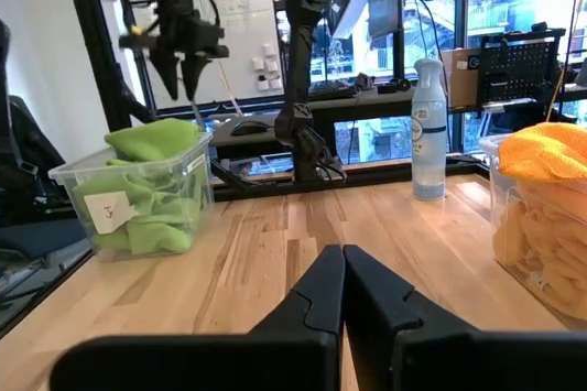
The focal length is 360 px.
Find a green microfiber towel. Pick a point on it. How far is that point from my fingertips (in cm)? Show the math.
Where the fingertips would meet: pixel (345, 260), depth ~ 10.9 cm
Green microfiber towel: pixel (152, 142), depth ~ 52.8 cm
Ahead = object depth - fingertip depth = 52.8 - 10.9 = 41.9 cm
Right of the fingertips ~ -24.5 cm
Down from the fingertips ~ -10.3 cm
Total distance = sqrt(ahead**2 + right**2 + down**2) = sqrt(41.9**2 + (-24.5)**2 + (-10.3)**2) = 49.6 cm
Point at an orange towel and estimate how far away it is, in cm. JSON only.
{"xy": [551, 153], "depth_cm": 29.2}
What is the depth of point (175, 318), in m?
0.397
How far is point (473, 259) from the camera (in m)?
0.451
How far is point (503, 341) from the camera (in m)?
0.035
